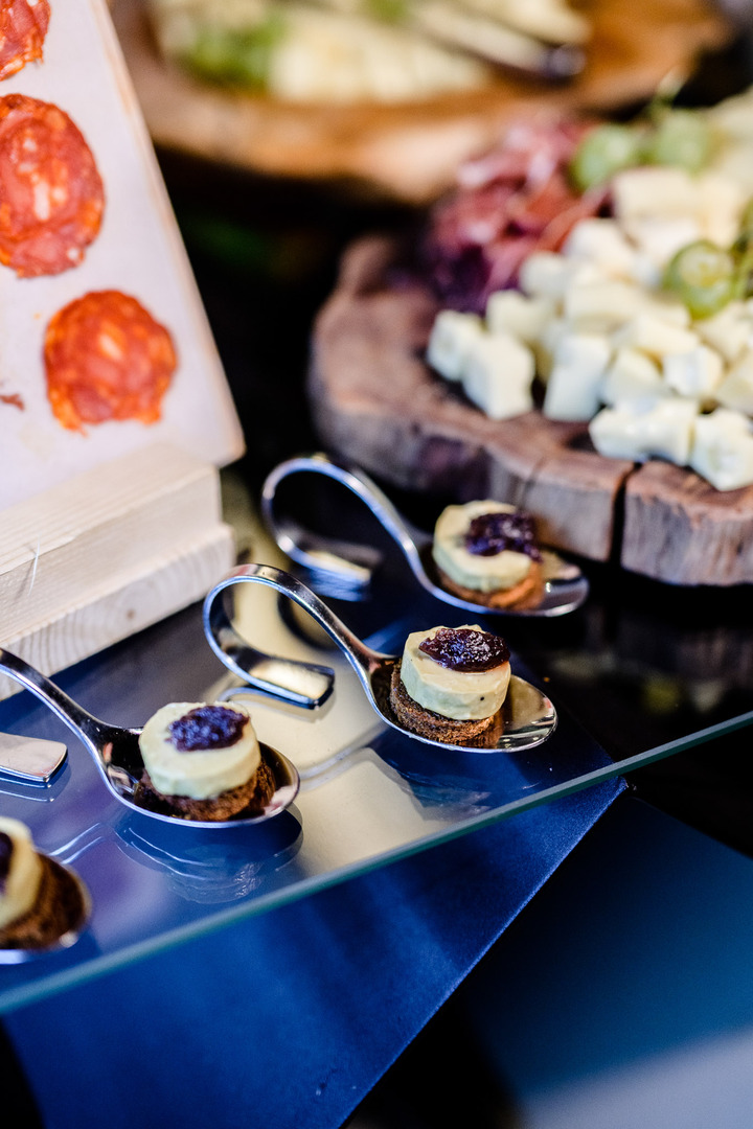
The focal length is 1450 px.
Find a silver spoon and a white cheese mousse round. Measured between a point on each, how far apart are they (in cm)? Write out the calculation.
Silver spoon: at (363, 660), depth ≈ 41.7 cm
White cheese mousse round: at (197, 761), depth ≈ 36.4 cm
Offset in the image plane ≈ 4.7 cm
Depth offset = 41.7 - 36.4 = 5.3 cm
Total distance = √(offset in the image plane² + depth offset²) = √(4.7² + 5.3²) = 7.1 cm
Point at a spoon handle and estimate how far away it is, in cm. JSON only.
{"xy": [275, 668], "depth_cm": 42.6}
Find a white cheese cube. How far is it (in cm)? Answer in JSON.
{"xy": [645, 429], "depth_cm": 46.4}
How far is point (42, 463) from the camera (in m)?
0.431
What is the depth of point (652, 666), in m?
0.444
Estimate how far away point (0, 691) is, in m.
0.411
